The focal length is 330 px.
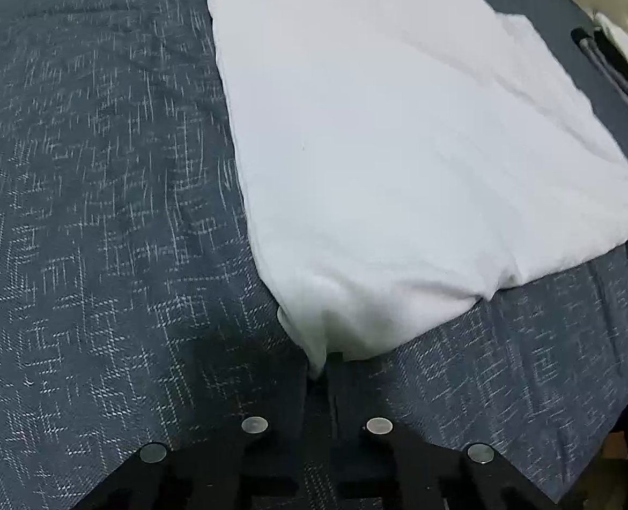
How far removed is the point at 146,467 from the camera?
0.057 m

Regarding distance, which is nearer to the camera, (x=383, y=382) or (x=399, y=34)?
(x=383, y=382)

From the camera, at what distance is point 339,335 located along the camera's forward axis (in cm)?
13.4

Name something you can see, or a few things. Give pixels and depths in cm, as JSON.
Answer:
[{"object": "dark blue flecked bed cover", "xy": [45, 229], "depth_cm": 12.2}]

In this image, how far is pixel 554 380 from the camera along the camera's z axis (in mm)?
150

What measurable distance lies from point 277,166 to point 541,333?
175 mm

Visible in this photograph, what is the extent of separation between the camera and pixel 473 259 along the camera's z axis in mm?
162

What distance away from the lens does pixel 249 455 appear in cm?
6.7

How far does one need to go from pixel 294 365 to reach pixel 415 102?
0.590ft

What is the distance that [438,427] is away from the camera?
0.128 meters

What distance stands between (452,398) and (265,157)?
14.7 centimetres

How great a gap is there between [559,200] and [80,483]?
34.1 cm

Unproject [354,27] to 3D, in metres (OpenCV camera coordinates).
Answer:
(0.033, -0.184, 0.220)

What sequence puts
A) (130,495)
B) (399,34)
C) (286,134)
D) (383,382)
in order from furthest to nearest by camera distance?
(399,34) → (286,134) → (383,382) → (130,495)

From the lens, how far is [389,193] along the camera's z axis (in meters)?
0.166

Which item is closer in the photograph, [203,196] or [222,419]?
[222,419]

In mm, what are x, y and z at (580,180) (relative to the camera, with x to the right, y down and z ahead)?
(241, -72, 224)

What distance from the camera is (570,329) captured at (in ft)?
0.539
